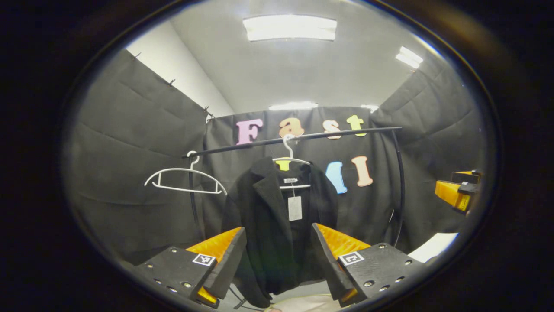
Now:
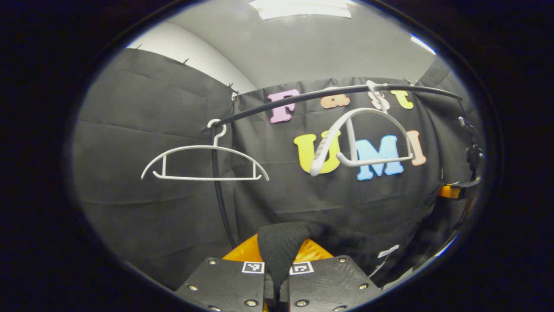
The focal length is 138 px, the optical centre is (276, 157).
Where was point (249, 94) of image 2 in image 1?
[221, 119]
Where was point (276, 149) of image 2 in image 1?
[238, 170]
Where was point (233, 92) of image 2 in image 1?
[208, 115]
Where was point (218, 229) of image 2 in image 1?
[189, 232]
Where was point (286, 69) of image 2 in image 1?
[260, 92]
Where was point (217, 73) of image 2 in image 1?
[198, 93]
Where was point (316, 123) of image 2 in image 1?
[272, 150]
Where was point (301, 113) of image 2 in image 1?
[262, 141]
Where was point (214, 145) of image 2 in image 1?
[191, 169]
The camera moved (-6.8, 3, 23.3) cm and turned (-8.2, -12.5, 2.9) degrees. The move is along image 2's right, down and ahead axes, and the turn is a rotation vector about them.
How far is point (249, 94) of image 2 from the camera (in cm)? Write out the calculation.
In image 1: (221, 119)
Lens distortion: too large to triangulate
Estimated depth ≈ 125.7 cm
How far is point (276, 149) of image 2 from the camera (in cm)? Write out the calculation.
In image 1: (238, 170)
Lens distortion: small
With the camera's turn undone = (238, 170) rotated by (8.2, 12.5, -2.9) degrees = (269, 151)
Shift in x = 269 - 276 = -7 px, too small to triangulate
Estimated depth ≈ 99.1 cm
